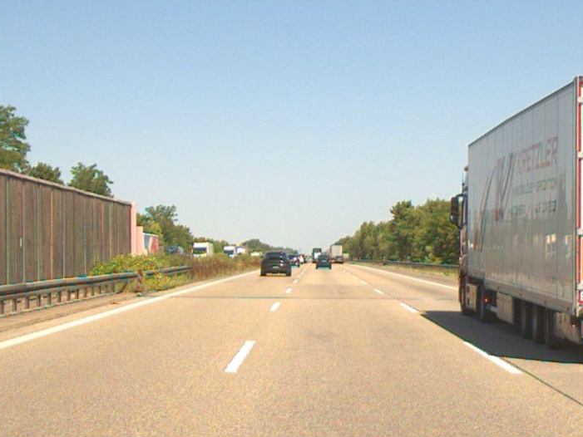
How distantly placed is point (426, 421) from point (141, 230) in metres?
50.7

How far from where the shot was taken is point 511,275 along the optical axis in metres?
25.6

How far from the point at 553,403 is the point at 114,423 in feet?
15.1

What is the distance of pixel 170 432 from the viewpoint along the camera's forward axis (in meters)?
11.6

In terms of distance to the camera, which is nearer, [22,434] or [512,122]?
[22,434]

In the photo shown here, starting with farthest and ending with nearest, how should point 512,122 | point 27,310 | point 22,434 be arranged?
point 27,310, point 512,122, point 22,434

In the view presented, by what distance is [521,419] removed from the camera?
12.5 meters

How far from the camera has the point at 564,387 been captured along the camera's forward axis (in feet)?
50.6

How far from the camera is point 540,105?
22.3 m

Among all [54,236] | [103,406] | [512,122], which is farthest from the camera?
[54,236]

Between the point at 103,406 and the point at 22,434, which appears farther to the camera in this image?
the point at 103,406

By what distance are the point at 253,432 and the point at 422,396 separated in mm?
3277

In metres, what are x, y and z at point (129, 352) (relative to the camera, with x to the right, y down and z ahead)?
(-2.45, 1.94, 20.52)

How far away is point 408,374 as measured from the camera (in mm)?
17149

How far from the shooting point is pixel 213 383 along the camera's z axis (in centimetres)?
1594

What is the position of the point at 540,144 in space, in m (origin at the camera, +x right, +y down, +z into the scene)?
(4.17, -1.19, 22.34)

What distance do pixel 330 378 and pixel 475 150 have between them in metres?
15.5

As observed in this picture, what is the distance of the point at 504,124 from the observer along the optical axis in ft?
86.4

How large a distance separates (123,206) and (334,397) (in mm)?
43411

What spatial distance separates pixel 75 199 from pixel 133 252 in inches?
574

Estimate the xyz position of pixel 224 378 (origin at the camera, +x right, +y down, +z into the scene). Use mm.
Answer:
(-829, 1878, 16591)

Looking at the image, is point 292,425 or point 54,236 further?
point 54,236

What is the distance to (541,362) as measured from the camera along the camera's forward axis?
18.9 meters
